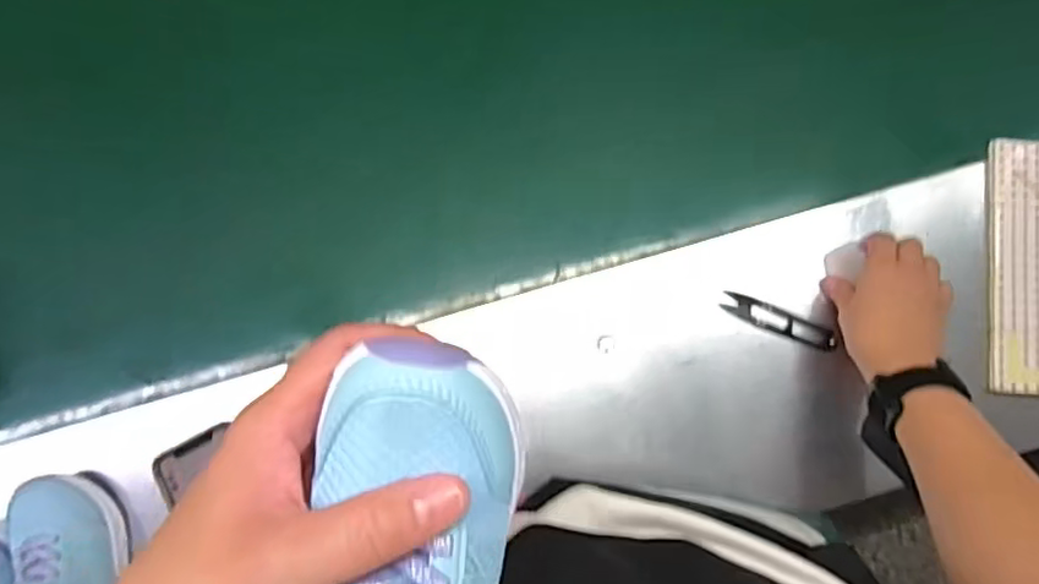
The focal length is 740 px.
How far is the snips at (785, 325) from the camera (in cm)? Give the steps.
Edges: (720, 300), (838, 345)
Actual size ~ 10.6 cm
Apparent size = sqrt((838 - 720)**2 + (345 - 300)**2) = 126 px
Distance = focal length * actual size / apparent size = 740 * 10.6 / 126 = 62.3 cm
